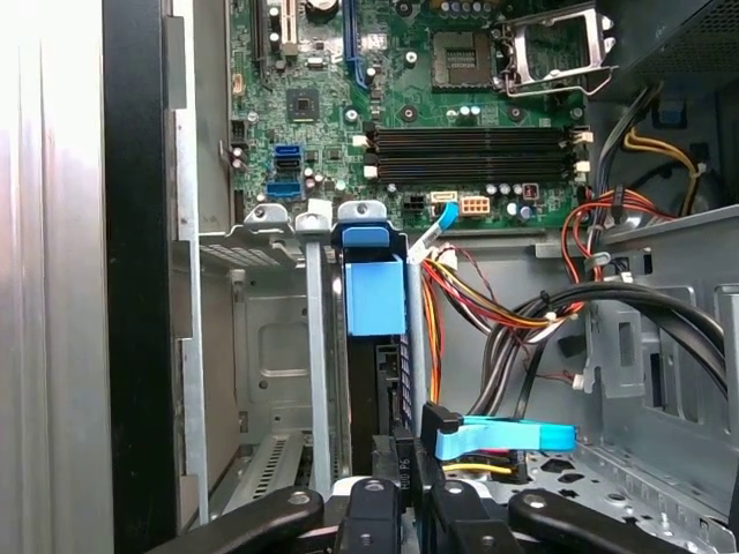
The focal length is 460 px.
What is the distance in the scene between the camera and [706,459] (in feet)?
0.751

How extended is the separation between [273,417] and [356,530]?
23.5 centimetres

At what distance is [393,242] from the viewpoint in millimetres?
170

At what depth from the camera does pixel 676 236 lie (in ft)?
0.793

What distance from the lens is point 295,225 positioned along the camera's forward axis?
0.166 m

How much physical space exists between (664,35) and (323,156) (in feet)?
0.698

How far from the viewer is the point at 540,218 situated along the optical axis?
318mm

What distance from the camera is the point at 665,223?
0.240 m

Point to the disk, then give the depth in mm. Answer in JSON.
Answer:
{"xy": [375, 346], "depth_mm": 170}

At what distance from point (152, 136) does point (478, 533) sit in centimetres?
14.5

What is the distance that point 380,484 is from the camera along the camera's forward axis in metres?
0.117

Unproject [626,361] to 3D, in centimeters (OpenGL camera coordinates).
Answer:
(15.5, -4.8, -27.3)

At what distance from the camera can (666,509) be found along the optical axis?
0.688 ft

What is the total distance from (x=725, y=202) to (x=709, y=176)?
0.022m

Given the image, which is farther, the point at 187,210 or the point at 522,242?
the point at 522,242

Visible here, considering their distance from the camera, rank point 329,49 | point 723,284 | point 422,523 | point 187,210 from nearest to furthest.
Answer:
point 422,523 → point 187,210 → point 723,284 → point 329,49

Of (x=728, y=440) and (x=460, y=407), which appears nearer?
(x=728, y=440)

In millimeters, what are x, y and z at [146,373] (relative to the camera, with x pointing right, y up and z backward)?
(-71, -29, -144)
